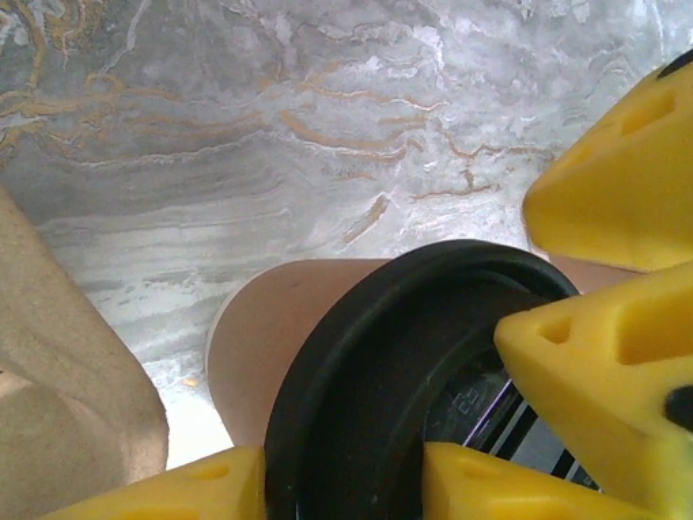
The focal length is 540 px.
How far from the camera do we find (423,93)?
0.681 ft

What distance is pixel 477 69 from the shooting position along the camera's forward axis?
8.69 inches

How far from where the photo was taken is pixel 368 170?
0.20 meters

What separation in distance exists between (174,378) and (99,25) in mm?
107

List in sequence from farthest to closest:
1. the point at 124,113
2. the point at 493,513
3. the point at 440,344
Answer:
the point at 124,113, the point at 440,344, the point at 493,513

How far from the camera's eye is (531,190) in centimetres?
11.5

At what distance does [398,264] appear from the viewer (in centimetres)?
10.1

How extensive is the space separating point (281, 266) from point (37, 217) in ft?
0.24

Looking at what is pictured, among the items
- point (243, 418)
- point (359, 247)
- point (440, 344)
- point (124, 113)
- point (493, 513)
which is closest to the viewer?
point (493, 513)

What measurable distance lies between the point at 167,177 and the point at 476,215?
12.9 cm

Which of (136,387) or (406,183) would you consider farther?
(406,183)

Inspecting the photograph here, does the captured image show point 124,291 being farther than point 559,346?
Yes

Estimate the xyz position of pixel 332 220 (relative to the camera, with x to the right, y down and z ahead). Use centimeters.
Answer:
(-0.5, -1.4, 19.3)

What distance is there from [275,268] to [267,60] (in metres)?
0.07

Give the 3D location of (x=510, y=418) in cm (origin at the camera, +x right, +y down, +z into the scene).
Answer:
(3.1, 3.0, 9.9)

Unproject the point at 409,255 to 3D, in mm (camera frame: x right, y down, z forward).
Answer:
(12, -1, 103)

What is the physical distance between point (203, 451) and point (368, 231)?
9.8 cm

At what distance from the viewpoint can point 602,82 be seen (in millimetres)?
262

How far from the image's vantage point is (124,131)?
0.15 meters

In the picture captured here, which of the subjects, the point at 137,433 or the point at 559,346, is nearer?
the point at 559,346

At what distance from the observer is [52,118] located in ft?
0.47

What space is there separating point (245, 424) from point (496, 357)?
0.07 metres

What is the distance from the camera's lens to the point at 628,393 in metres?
0.06
